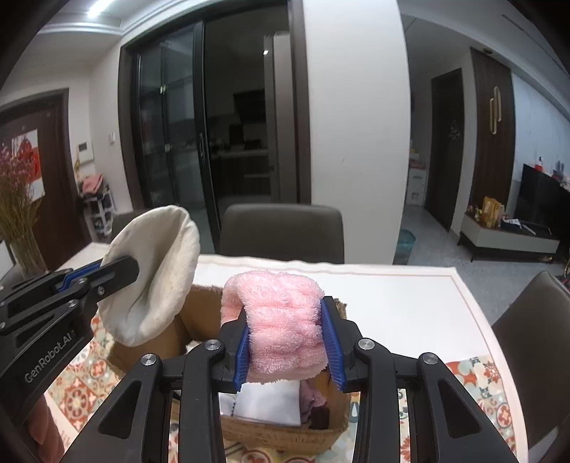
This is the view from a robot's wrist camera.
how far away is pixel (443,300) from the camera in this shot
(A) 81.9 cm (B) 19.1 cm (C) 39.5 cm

C

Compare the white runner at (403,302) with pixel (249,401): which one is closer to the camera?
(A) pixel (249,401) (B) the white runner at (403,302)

A

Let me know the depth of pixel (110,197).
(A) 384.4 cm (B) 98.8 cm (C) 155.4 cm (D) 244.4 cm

C

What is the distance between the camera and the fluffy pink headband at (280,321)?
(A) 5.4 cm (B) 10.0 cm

B

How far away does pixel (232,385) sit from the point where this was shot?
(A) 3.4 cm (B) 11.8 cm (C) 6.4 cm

C

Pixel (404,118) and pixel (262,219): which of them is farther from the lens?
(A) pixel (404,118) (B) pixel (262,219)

A

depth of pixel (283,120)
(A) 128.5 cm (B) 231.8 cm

A

